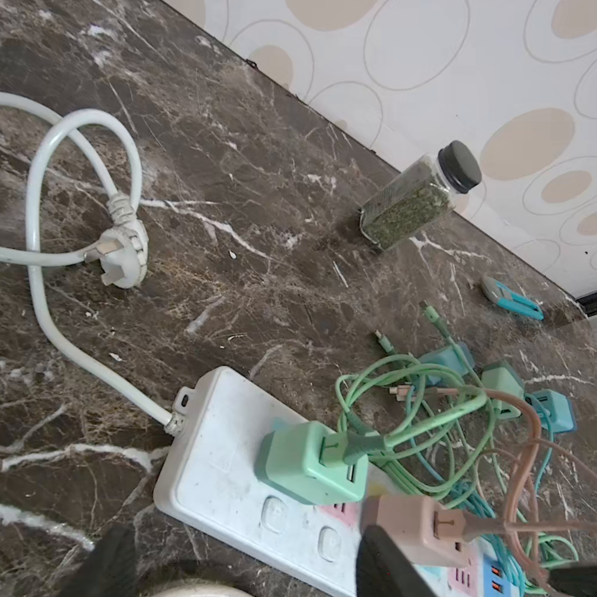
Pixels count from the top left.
Question: Pushing the peach plug at pixel x=412, y=520 from its right side in the image, would it travel toward the middle or the edge of the photo?
Answer: The middle

Question: Rotating the picture 90 degrees counterclockwise, which would sit farther right, the peach plug at pixel x=412, y=520 or the spice jar at pixel x=418, y=195?
Answer: The peach plug

Question: Scanning upward from the bottom edge of the image, which of the spice jar at pixel x=418, y=195 or the peach plug at pixel x=412, y=520 do you hit first?
Answer: The peach plug

